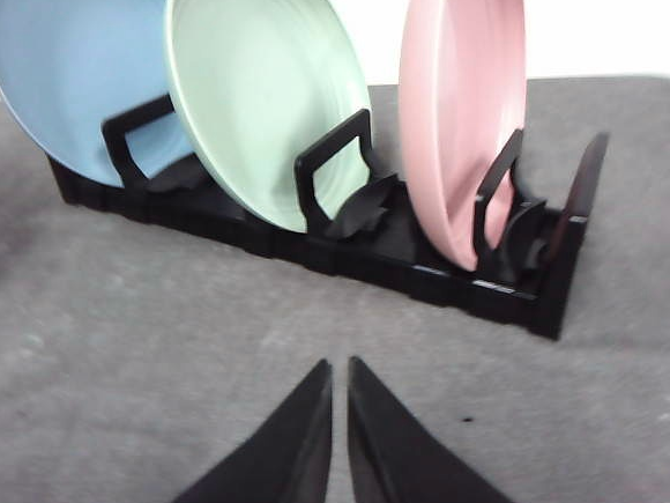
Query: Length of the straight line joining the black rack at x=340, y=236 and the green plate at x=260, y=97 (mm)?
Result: 114 millimeters.
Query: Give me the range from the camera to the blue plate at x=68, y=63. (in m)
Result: 0.406 meters.
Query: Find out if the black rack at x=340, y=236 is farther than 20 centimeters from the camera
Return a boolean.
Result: True
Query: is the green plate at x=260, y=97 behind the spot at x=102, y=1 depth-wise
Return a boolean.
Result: False
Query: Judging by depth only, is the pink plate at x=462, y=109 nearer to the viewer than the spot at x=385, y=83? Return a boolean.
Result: True
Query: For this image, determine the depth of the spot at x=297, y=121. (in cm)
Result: 39.5 centimeters.
